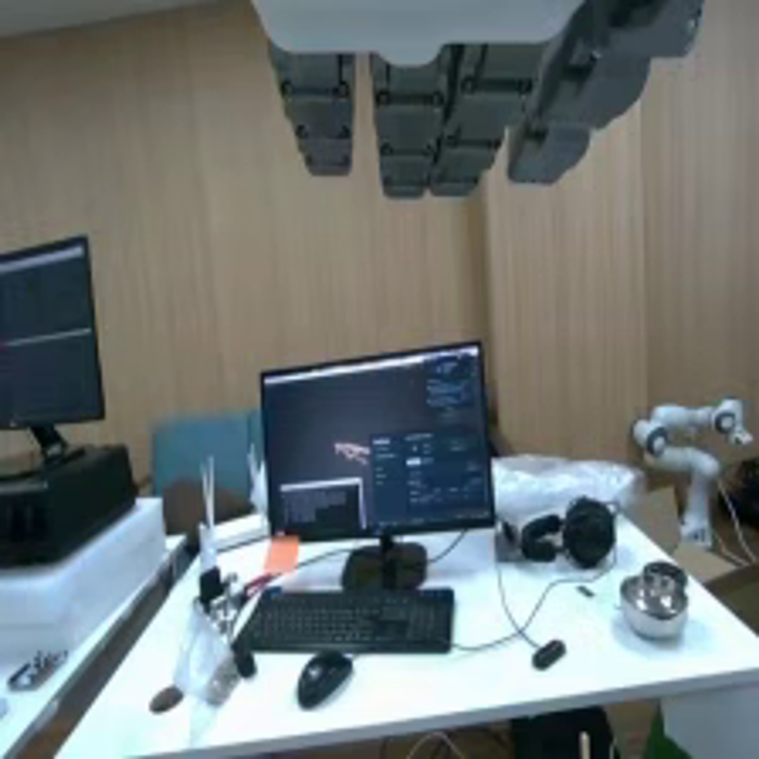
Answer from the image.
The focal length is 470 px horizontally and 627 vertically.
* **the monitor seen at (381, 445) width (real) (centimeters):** 52.5
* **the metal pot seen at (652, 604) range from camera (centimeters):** 83.8
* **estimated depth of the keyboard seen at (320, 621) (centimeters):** 97.6
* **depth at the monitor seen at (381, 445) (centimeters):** 111.0
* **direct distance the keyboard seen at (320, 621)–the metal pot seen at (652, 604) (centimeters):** 64.2
